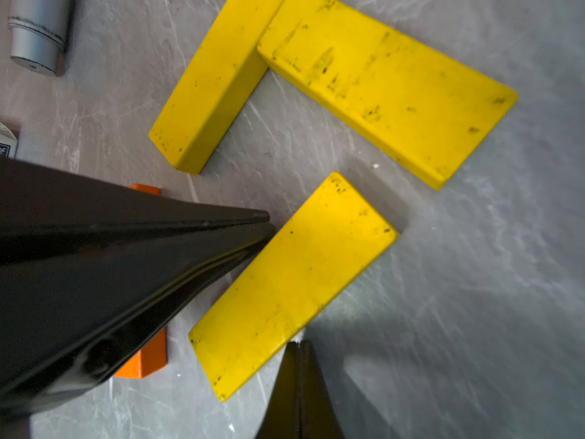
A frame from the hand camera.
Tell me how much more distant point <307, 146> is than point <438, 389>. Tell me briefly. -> The gap is 26 mm.
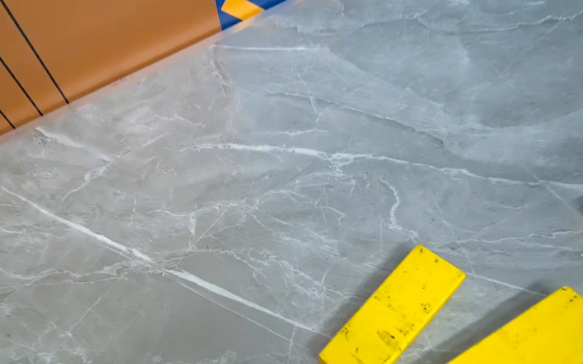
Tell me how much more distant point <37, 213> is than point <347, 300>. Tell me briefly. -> The gap is 61 mm.
